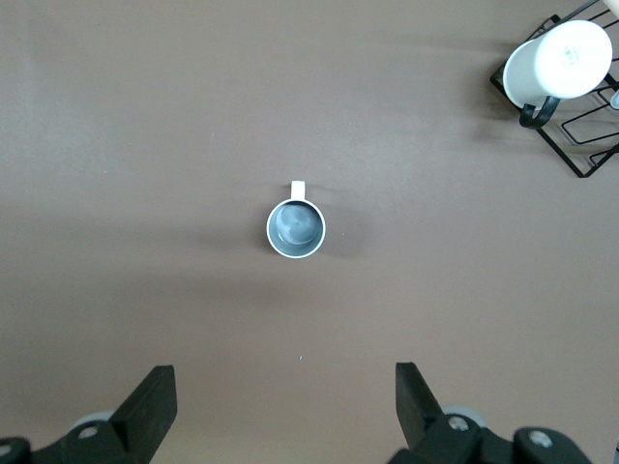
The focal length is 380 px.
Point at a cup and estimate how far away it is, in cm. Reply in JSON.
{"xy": [557, 67], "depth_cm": 45.1}
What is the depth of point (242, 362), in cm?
64.5
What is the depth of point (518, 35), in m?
0.582
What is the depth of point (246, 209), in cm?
61.6
